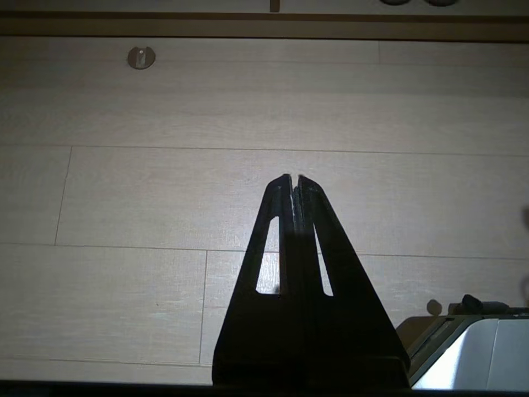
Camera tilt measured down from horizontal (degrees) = 76
